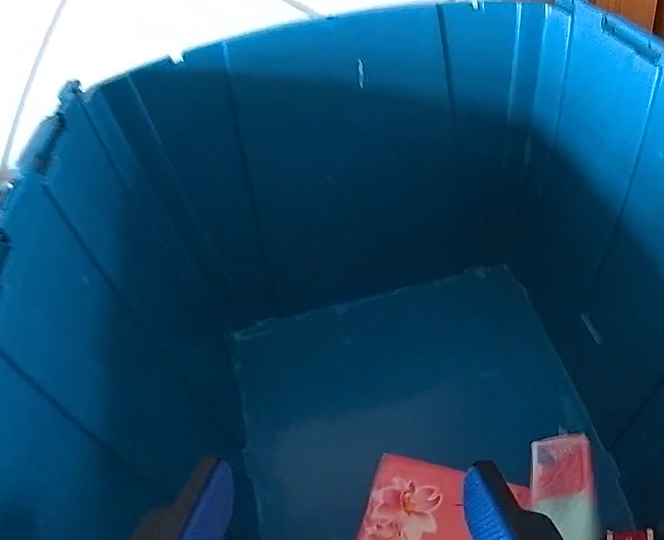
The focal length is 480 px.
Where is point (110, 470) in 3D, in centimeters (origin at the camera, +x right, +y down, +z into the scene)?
(-10.4, 8.9, 18.7)

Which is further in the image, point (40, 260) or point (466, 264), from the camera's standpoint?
point (466, 264)

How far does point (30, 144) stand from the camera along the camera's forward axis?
0.223 m

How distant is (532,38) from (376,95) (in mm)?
144

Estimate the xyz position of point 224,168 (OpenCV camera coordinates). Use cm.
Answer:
(-8.6, -8.3, 37.1)

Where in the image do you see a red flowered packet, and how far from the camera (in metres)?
(418, 528), 0.284 metres

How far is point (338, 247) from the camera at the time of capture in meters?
0.446

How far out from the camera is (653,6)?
0.458 metres

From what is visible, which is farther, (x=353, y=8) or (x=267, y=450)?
(x=353, y=8)

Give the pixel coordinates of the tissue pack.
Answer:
(563, 487)

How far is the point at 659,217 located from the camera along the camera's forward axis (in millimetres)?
259

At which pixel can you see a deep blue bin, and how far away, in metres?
[345, 193], 0.408 metres

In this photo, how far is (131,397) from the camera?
235mm

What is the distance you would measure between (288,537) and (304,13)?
0.561 meters

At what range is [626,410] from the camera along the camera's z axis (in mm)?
314

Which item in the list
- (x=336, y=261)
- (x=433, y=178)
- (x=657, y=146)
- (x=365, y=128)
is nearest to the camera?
(x=657, y=146)

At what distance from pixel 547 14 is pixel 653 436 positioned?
0.345 metres

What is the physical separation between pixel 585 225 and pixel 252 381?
13.18 inches

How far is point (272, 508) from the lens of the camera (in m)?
0.355

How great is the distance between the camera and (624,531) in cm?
28.9
